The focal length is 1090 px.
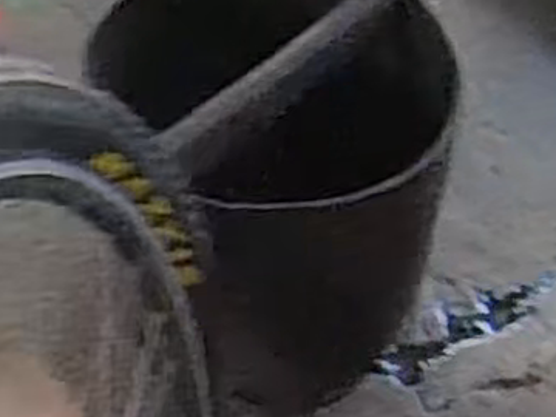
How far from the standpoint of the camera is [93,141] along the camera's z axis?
2.049 feet

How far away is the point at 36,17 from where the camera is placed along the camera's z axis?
1.324m

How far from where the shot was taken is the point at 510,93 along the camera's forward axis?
1298 mm

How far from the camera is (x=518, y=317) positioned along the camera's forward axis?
1.068m

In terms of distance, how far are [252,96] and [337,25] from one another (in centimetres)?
9.5

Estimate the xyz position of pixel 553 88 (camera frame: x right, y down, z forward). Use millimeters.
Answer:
(320, -139, 1262)

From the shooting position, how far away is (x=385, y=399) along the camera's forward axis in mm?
1013

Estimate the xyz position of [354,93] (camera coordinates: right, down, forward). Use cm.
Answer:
(6.1, -9.2, 86.6)

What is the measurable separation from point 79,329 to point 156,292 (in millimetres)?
399

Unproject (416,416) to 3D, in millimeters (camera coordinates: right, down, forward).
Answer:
(126, 188, 1003)

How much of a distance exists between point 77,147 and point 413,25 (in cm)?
36.0

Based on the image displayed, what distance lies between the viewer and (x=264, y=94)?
86.0 cm

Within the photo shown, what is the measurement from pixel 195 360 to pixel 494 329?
36.6 cm

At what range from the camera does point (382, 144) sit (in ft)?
2.785

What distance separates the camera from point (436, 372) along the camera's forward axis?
1024 millimetres

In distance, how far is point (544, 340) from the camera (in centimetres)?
104.9

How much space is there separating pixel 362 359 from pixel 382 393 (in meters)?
0.037
